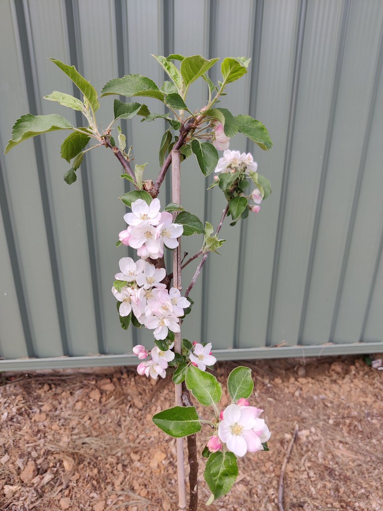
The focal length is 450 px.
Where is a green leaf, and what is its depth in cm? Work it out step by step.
Position in the image: (35, 127)
Opposite edges: (6, 144), (65, 119)
Apparent size = √((65 - 6)² + (144 - 119)²) = 64 px
Physical size ≈ 7.2 cm
Depth = focal length · physical size / apparent size = 450 · 7.2 / 64 = 50.6 cm
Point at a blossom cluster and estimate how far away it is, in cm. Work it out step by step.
Position in the image: (168, 356)
Opposite edges: (139, 364), (214, 357)
Apparent size = √((214 - 139)² + (364 - 357)²) = 75 px
Physical size ≈ 11.1 cm
Depth = focal length · physical size / apparent size = 450 · 11.1 / 75 = 66.6 cm
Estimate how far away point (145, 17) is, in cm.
91.5
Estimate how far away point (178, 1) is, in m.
0.92
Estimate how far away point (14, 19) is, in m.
0.90
